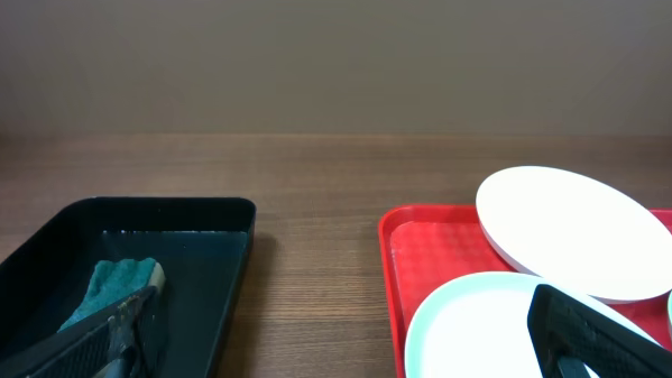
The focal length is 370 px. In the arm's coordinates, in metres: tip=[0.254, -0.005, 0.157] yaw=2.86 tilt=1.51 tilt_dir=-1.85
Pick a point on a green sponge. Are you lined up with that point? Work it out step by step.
Green sponge: pixel (121, 277)
Where the gripper would land if lowered straight down: below the image
Error right in the image ≈ -0.195 m
Error up in the image ≈ 0.166 m
Image right, in the arm's axes = (cos(yaw), sin(yaw)) = (cos(2.86), sin(2.86)) = (-0.961, 0.278)
Image up, in the arm's axes = (-sin(yaw), cos(yaw)) = (-0.278, -0.961)
Move = error right × image right + error up × image up = -0.195 × (-0.961, 0.278) + 0.166 × (-0.278, -0.961) = (0.141, -0.214) m
Goal = tip + move = (0.254, -0.005) + (0.141, -0.214) = (0.395, -0.219) m
Distance to move = √(0.141² + (-0.214)²) = 0.256 m
Lined up (within 0.02 m)? 0.256 ≥ 0.02, so no
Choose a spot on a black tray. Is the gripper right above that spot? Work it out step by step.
Black tray: pixel (192, 232)
Where the gripper would land if lowered straight down: below the image
Error right in the image ≈ -0.158 m
Error up in the image ≈ 0.233 m
Image right, in the arm's axes = (cos(yaw), sin(yaw)) = (cos(2.86), sin(2.86)) = (-0.961, 0.278)
Image up, in the arm's axes = (-sin(yaw), cos(yaw)) = (-0.278, -0.961)
Move = error right × image right + error up × image up = -0.158 × (-0.961, 0.278) + 0.233 × (-0.278, -0.961) = (0.087, -0.268) m
Goal = tip + move = (0.254, -0.005) + (0.087, -0.268) = (0.341, -0.273) m
Distance to move = √(0.087² + (-0.268)²) = 0.282 m
Lined up (within 0.02 m)? 0.282 ≥ 0.02, so no
